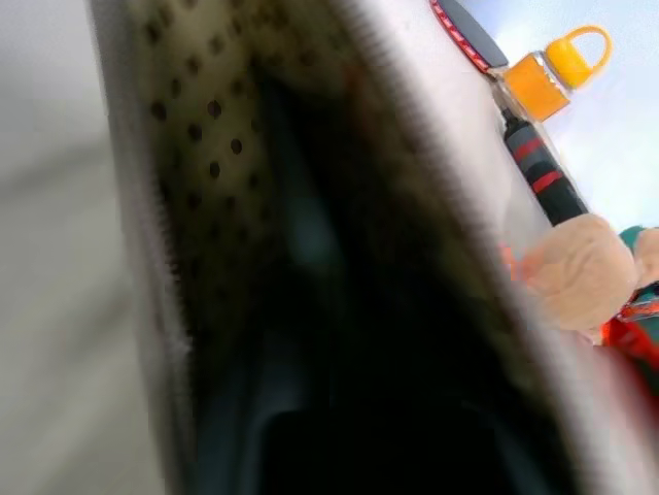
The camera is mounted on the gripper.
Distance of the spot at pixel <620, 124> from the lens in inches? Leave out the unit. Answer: 21.8
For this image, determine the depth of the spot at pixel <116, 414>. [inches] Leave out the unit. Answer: 4.5
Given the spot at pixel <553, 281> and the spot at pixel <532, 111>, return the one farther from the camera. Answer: spot at pixel <532, 111>
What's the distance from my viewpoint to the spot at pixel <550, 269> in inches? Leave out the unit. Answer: 11.2
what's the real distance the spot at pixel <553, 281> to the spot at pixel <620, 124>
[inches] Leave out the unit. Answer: 16.3
